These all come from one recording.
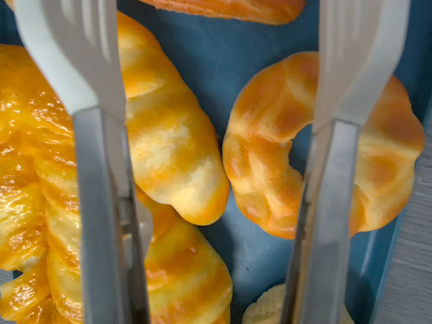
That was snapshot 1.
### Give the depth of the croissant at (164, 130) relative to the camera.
Approx. 150mm.

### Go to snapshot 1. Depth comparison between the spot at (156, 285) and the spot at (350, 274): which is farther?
The spot at (350, 274).

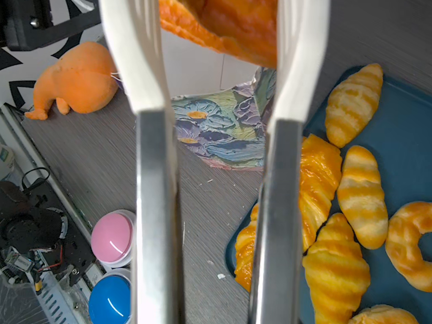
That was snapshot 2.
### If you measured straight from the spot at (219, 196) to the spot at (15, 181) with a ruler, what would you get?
Approx. 416mm.

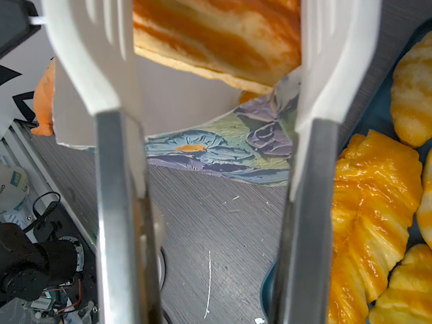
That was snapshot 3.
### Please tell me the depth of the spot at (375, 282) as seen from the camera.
Approx. 276mm.

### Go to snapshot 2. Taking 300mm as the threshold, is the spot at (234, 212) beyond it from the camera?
Yes.

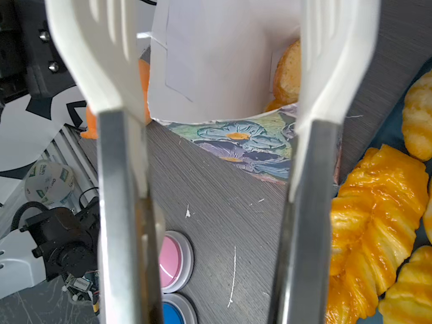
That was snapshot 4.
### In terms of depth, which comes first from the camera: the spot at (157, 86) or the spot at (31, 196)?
The spot at (157, 86).

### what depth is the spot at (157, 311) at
Approx. 62mm.

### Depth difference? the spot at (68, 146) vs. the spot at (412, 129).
Approx. 320mm.

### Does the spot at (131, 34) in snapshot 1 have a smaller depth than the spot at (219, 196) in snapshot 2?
Yes.

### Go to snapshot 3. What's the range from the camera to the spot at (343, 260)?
Approx. 293mm.

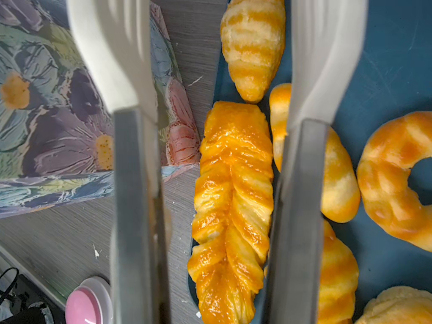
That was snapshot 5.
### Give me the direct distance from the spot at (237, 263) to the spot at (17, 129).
Approx. 212mm.

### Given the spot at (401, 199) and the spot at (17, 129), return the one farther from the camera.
The spot at (401, 199).

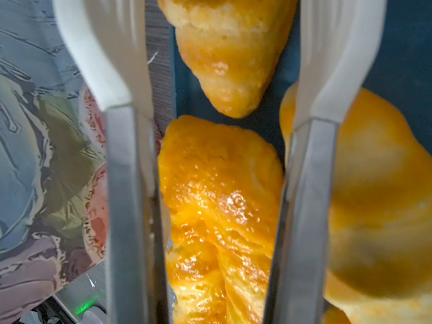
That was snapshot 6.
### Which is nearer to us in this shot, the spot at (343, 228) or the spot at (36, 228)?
The spot at (343, 228).

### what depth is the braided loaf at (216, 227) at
Approx. 139mm.

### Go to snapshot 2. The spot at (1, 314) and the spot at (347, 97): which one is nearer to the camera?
The spot at (347, 97).

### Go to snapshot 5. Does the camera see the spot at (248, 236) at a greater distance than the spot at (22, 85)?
Yes.

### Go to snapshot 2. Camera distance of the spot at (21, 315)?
Approx. 497mm.

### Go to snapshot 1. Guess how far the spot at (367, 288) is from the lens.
Approx. 191mm.

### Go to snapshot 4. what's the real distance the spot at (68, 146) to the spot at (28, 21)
Approx. 500mm.

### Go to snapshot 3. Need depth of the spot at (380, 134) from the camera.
Approx. 292mm.

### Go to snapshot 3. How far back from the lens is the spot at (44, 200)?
Approx. 527mm.

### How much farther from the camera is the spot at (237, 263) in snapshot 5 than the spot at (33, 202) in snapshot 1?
96mm.

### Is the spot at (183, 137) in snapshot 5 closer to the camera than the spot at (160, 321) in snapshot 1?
No.

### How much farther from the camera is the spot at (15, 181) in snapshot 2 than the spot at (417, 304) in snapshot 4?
282mm.

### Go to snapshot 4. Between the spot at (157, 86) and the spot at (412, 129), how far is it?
Approx. 301mm.

